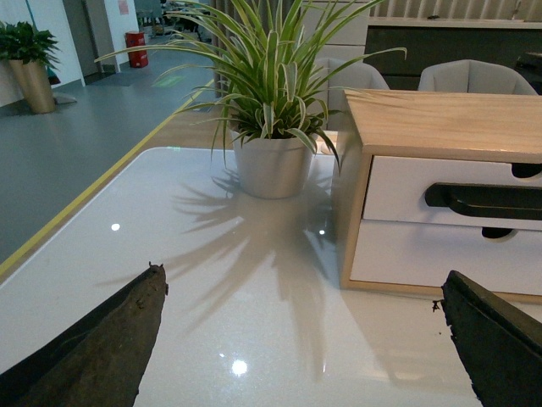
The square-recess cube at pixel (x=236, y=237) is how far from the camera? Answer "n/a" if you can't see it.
n/a

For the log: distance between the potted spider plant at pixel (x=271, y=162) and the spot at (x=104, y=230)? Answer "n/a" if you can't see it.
The potted spider plant at pixel (x=271, y=162) and the spot at (x=104, y=230) sit about 308 mm from each other.

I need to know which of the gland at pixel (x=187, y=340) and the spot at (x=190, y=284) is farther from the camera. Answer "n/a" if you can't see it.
n/a

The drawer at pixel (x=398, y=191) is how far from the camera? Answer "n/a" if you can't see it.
The distance from the camera to the drawer at pixel (x=398, y=191) comes out to 362 mm.

